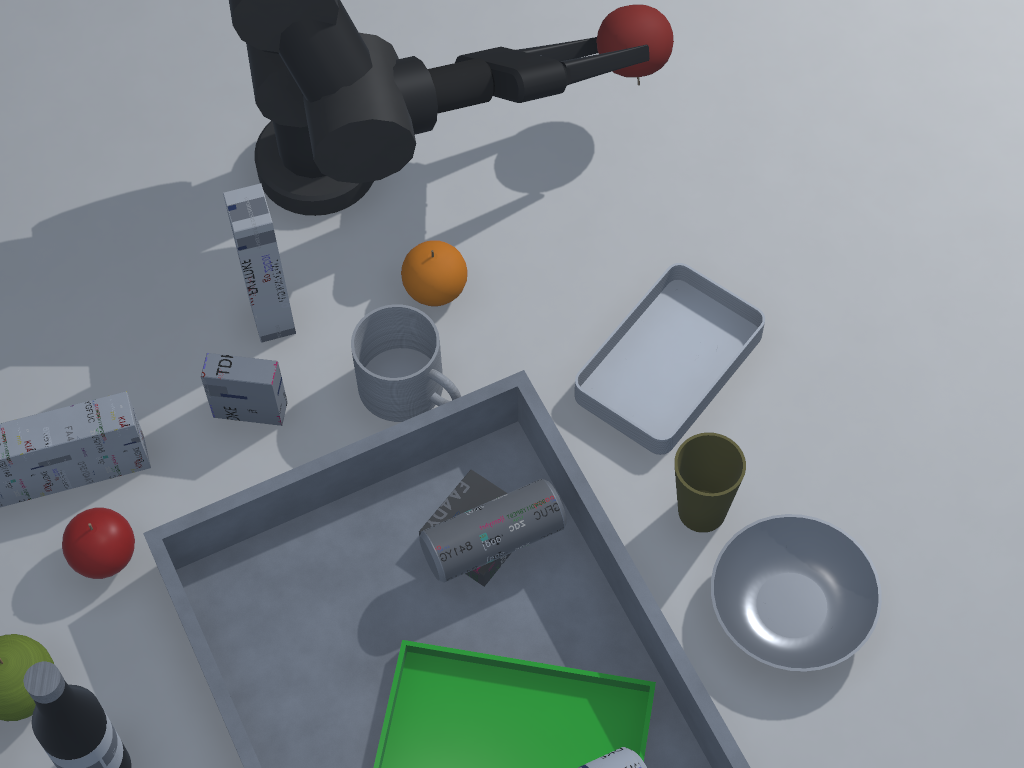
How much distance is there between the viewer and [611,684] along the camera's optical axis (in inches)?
69.86

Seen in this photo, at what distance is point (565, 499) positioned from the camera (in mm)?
1863

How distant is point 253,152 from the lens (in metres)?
2.097

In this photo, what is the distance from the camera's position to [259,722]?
69.57 inches

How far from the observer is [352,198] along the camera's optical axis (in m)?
2.046

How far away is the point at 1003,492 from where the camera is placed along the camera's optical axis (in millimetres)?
1879

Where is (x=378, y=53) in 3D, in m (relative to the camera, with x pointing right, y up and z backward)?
(-0.131, 0.323, -1.854)

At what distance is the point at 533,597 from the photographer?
182.6cm

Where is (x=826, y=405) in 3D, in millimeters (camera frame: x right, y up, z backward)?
(320, -22, -1930)

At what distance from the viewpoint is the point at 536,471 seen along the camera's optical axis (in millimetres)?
1894

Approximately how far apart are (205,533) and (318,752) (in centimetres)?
23.6

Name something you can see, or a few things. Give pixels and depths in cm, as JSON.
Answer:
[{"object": "cup", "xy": [707, 474], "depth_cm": 185.6}, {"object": "bowl", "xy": [796, 592], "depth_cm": 182.4}]

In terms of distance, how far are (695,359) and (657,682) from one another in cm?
35.6

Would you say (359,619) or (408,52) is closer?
(359,619)

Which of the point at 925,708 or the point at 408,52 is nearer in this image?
the point at 925,708

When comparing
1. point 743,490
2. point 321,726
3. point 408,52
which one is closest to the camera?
point 321,726

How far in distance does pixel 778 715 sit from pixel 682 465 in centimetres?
25.1

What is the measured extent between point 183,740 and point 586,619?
0.395 metres
